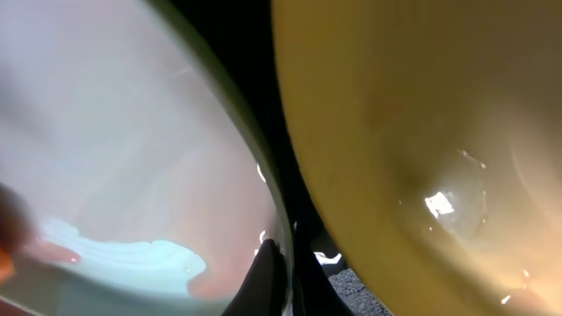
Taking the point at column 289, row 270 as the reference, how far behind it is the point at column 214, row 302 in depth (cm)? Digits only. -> 5.6
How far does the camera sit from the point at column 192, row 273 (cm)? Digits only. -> 12.9
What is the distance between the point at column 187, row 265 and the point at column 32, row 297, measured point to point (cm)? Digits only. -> 8.9
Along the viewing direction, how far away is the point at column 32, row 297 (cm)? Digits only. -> 14.4
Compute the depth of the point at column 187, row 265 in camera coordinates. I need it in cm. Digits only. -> 12.7
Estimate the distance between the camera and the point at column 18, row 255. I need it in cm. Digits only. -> 14.2
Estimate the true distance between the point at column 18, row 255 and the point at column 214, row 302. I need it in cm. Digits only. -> 10.3
